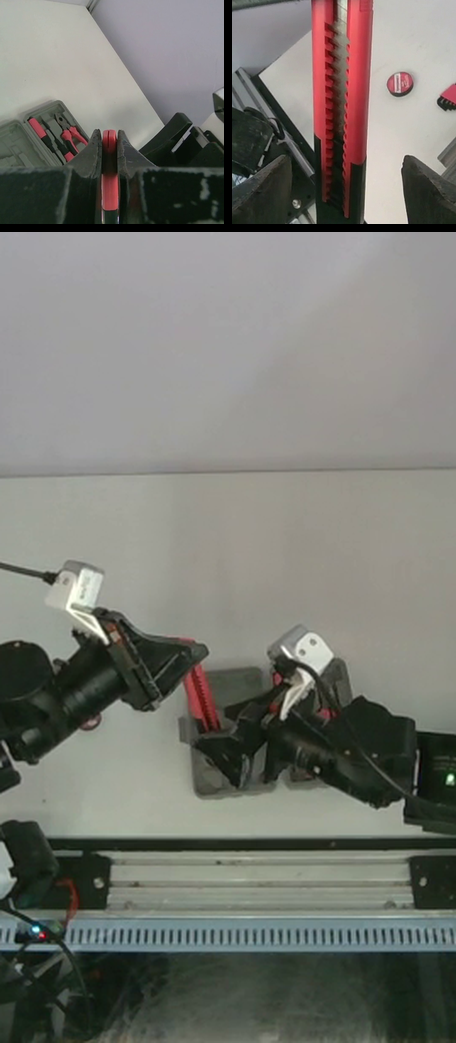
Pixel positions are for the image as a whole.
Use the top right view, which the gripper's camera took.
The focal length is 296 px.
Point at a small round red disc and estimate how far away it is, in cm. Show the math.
Location: (399, 84)
Opposite edges: (387, 88), (413, 80)
Span in the image = √((413 - 387)² + (88 - 80)²) = 27 px
Real span ≈ 4.4 cm
Distance = focal length × real span / span in the image = 296 × 4.4 / 27 = 48.2 cm
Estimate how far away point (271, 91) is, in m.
0.62
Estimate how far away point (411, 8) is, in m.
0.57
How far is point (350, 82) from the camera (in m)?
0.12
